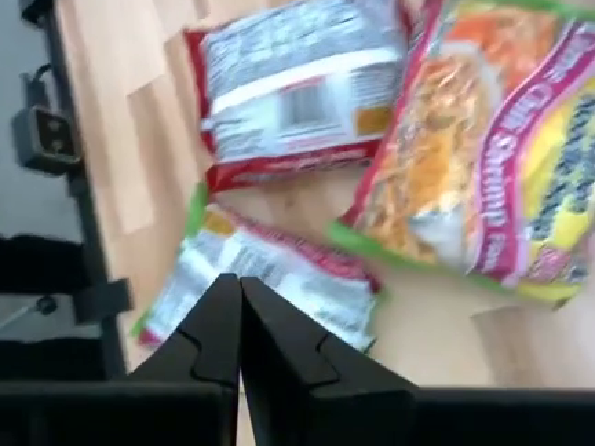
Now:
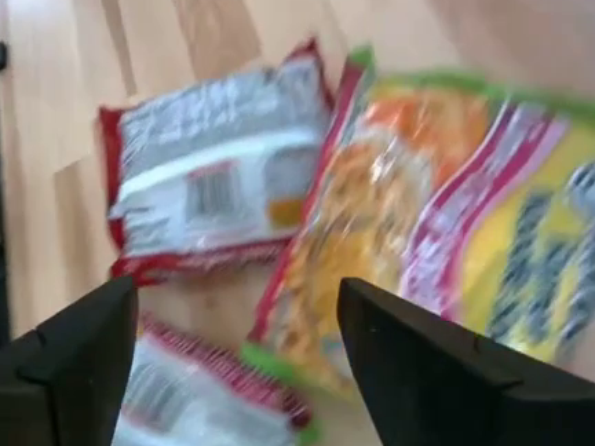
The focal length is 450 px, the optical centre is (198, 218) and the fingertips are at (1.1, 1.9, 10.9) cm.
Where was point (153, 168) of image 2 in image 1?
[245, 84]
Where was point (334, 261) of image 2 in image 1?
[419, 155]
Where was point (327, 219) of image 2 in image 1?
[414, 122]
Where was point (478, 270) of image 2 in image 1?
[537, 160]
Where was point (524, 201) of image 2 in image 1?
[578, 104]
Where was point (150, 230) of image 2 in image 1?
[244, 139]
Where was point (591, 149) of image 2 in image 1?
out of view
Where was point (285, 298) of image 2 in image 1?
[379, 185]
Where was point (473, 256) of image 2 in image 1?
[534, 149]
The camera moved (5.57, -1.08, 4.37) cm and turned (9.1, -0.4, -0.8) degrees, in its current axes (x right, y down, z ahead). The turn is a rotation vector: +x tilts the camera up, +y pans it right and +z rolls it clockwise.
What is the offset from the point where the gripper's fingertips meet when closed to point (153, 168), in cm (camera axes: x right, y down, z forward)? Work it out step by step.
In image 1: (245, 84)
Lens distortion: small
Corrected for the turn = (245, 84) rotated by (-9.1, 0.4, 0.8) degrees = (248, 159)
Disparity in x = 248 - 153 = 95 px
Pixels from centre = 248 - 198 = 50 px
Depth = (focal length · move right - pixels from centre · move ahead) / disparity = (450 · 5.57 - 50 · 4.37) / 95 = (2506.5 - 218.5) / 95 = 2288 / 95 = 24.1 cm
Right of the camera = (x - centre x) · depth / focal length = (153 - 198) · 24.1 / 450 = -2.4 cm
Down from the camera = (y - centre y) · depth / focal length = (168 - 218) · 24.1 / 450 = -2.7 cm
From the fingertips = (right, down, depth) - fingertips = (-2.4, -2.7, 24.1) - (1.1, 1.9, 10.9) = (-3.5, -4.6, 13.2) cm
Would closing now pinch that exact spot? no
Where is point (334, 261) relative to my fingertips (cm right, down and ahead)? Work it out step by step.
In image 1: (419, 155)
Lens distortion: small
Corrected for the turn = (419, 155) rotated by (-9.1, 0.4, 0.8) degrees = (421, 230)
Disparity in x = 421 - 334 = 87 px
Pixels from centre = 421 - 198 = 223 px
Depth = (focal length · move right - pixels from centre · move ahead) / disparity = (450 · 5.57 - 223 · 4.37) / 87 = (2506.5 - 974.51) / 87 = 1531.99 / 87 = 17.6 cm
Right of the camera = (x - centre x) · depth / focal length = (334 - 198) · 17.6 / 450 = 5.3 cm
Down from the camera = (y - centre y) · depth / focal length = (261 - 218) · 17.6 / 450 = 1.7 cm
From the fingertips = (right, down, depth) - fingertips = (5.3, 1.7, 17.6) - (1.1, 1.9, 10.9) = (4.2, -0.2, 6.7) cm
Would closing now pinch that exact spot? no
